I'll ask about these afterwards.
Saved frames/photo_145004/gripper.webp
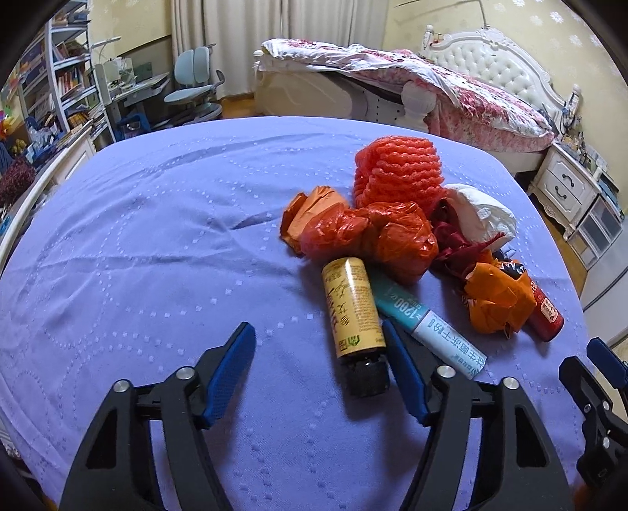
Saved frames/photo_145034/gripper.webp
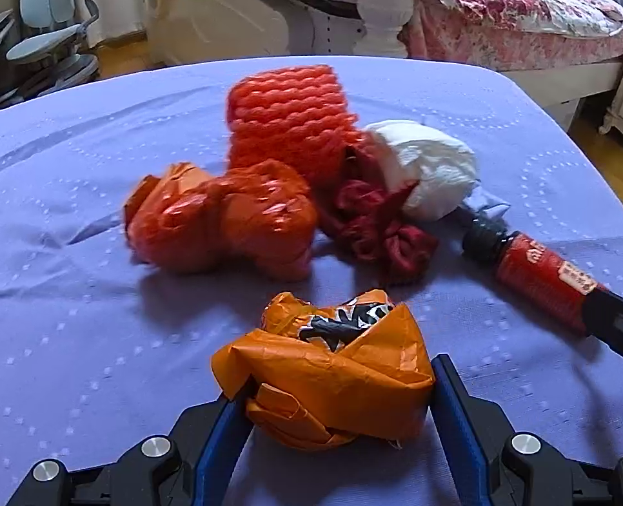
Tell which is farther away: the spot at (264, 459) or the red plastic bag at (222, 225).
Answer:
red plastic bag at (222, 225)
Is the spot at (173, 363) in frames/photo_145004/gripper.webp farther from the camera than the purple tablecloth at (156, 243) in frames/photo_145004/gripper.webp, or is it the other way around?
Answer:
purple tablecloth at (156, 243) in frames/photo_145004/gripper.webp
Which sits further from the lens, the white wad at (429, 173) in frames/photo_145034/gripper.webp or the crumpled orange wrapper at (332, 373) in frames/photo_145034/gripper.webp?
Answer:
white wad
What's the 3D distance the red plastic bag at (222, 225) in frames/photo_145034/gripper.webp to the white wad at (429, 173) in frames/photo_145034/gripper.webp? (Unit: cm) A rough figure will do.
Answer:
8
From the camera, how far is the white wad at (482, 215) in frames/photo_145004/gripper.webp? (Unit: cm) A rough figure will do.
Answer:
13
